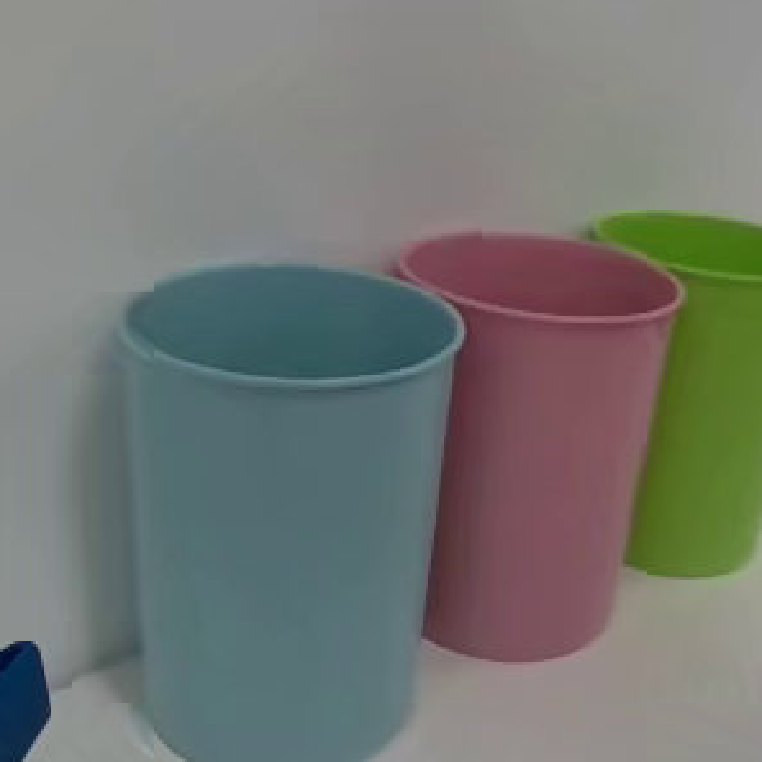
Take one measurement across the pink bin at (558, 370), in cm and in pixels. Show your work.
Real size ≈ 26.5 cm
Opposite edges: (541, 237), (541, 658)
Size in the image = 658 - 237 = 421 px
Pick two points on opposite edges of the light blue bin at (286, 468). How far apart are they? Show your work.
Real size ≈ 14.4 cm
Opposite edges: (134, 501), (429, 543)
Size in the image = √((429 - 134)² + (543 - 501)²) = 298 px
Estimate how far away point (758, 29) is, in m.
0.76
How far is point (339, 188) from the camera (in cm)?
57.6
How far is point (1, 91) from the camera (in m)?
0.45
